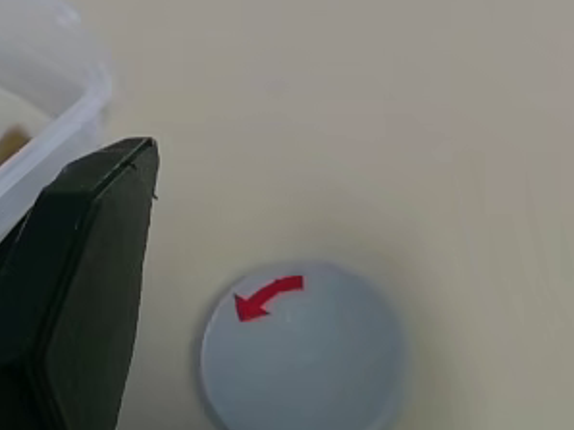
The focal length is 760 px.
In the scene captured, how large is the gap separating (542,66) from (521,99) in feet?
0.059

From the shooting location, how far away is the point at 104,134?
23.0 centimetres

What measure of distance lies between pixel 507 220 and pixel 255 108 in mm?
82

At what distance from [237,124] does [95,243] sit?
136mm

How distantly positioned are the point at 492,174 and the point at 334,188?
46 millimetres

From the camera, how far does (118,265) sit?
108 millimetres

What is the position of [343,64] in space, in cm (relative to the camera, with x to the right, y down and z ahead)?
(1.9, -4.9, 24.5)

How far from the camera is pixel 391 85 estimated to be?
0.239 m

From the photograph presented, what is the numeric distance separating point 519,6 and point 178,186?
136 millimetres

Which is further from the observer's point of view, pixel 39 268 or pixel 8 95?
pixel 8 95

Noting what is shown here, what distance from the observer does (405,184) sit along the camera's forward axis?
0.714 feet

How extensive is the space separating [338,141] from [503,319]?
0.070 m

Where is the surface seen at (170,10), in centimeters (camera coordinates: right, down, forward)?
(-4.1, -7.1, 26.0)

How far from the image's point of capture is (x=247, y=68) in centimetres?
24.5

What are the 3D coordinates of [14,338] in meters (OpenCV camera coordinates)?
(-0.028, 0.013, 0.082)

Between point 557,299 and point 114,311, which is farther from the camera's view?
point 557,299

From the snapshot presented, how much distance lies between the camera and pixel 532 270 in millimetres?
201

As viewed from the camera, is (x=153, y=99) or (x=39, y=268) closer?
(x=39, y=268)

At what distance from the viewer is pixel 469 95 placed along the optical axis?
23.6 centimetres

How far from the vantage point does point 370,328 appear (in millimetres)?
192

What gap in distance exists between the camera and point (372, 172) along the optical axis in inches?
8.67
